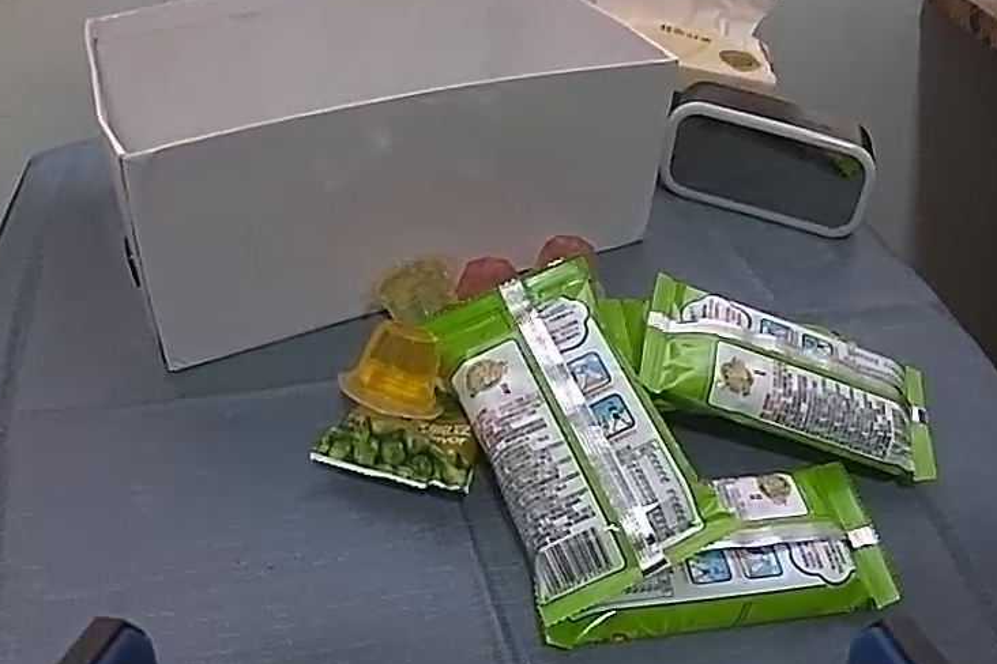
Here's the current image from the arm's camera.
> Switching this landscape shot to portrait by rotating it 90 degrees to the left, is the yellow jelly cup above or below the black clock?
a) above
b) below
b) below
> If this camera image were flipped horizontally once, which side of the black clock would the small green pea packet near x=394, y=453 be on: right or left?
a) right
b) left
a) right
